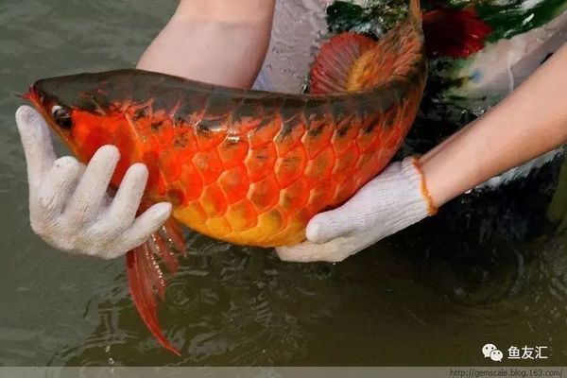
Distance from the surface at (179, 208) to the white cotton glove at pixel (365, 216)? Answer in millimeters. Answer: 159 mm
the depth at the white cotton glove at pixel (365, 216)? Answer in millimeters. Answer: 1003 mm
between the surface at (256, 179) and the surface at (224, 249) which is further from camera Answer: the surface at (224, 249)
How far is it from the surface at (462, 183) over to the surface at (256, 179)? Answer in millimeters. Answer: 199 mm
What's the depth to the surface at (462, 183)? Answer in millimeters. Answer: 1025 mm
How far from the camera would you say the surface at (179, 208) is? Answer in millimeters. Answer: 931 mm
